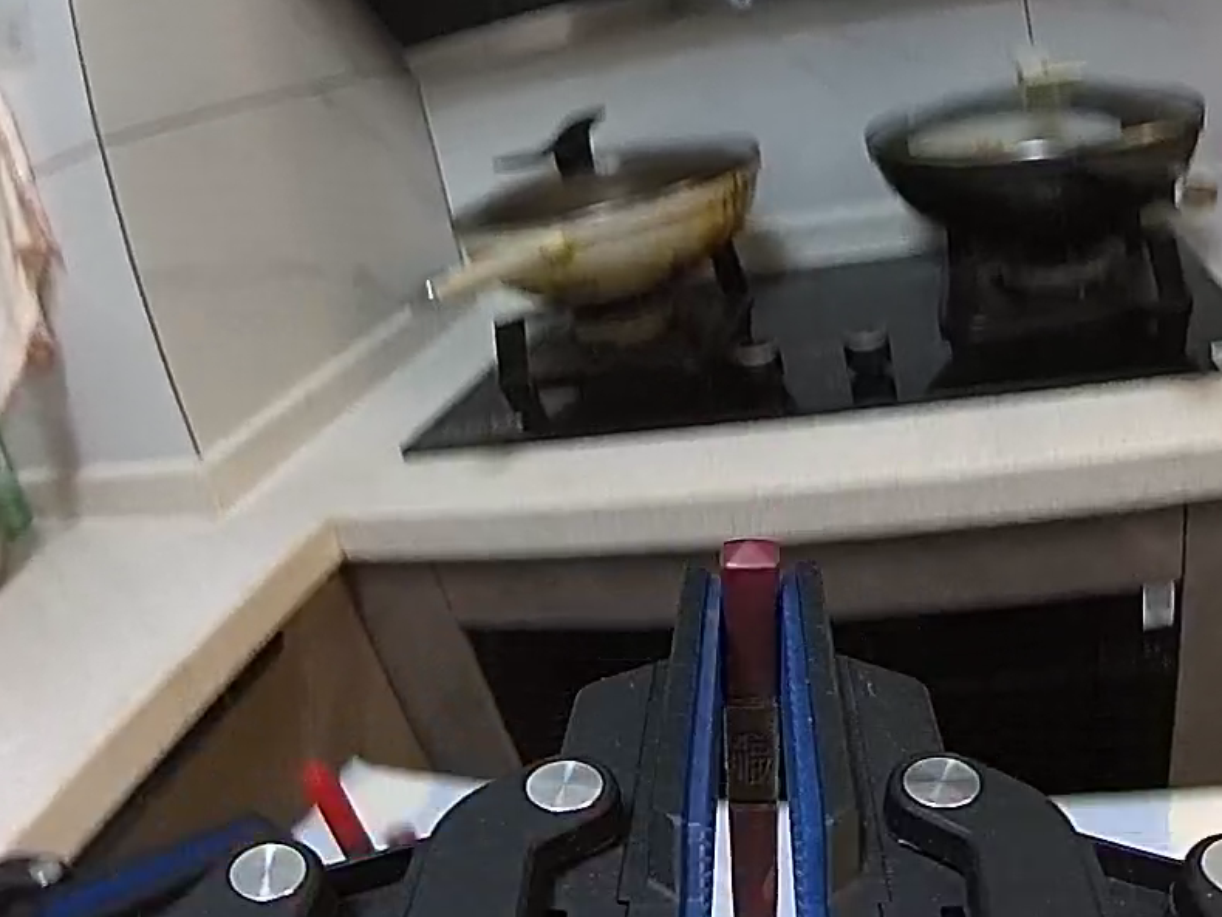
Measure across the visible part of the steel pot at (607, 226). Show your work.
Physical span ~ 26.6 cm
Edges: (475, 206), (746, 212)
Apparent span = sqrt((746 - 475)**2 + (212 - 206)**2) = 271 px
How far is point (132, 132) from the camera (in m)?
0.71
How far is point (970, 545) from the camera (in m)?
0.66
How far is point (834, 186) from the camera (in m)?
1.16
